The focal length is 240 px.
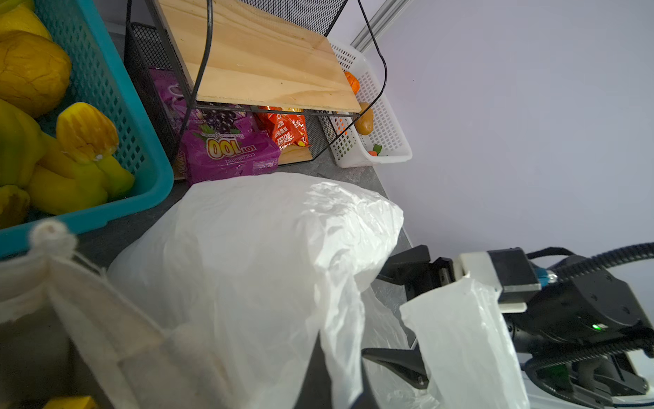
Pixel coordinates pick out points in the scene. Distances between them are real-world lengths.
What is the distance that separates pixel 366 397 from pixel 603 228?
0.740 m

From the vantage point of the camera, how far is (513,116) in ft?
1.813

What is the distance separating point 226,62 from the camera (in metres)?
0.260

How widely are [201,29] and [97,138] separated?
0.147 meters

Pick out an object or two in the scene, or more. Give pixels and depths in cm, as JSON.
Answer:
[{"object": "purple packet", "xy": [227, 152], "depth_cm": 32.9}, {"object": "orange-red packet", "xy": [285, 127], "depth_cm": 42.3}]

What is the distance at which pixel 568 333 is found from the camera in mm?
200

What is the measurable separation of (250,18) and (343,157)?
314 mm

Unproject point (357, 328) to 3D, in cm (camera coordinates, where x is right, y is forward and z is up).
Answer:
(1.1, 8.5, -4.2)

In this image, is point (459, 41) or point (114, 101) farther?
point (459, 41)

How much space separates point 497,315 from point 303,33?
0.439 metres

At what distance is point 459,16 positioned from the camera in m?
0.573

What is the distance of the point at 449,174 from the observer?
0.667 meters

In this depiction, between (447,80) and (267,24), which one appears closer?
(267,24)

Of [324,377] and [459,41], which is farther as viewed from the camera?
[459,41]

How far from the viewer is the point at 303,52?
1.226 ft

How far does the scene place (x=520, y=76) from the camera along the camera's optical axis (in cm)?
53.1

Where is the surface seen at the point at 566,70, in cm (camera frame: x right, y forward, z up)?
(50.4, 48.4, 26.4)

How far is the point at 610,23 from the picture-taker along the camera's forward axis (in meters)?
0.435
